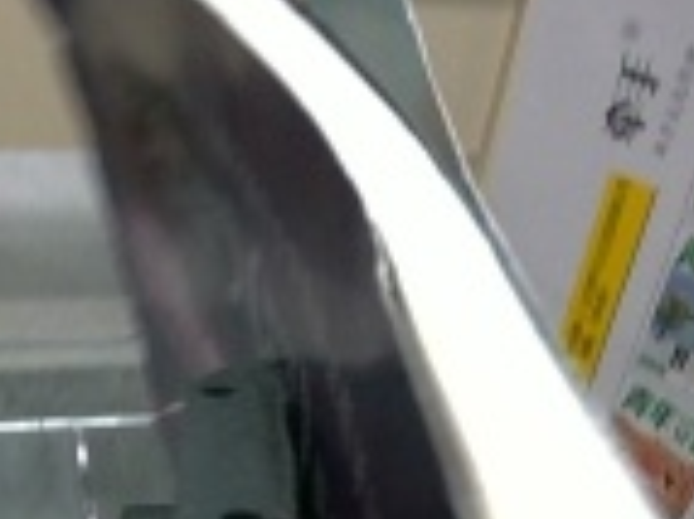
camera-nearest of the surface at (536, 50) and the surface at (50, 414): the surface at (536, 50)
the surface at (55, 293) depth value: 1.76m
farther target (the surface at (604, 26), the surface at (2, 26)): the surface at (2, 26)
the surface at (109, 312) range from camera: 1.73m
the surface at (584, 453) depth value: 0.06m
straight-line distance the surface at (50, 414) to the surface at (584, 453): 1.50m
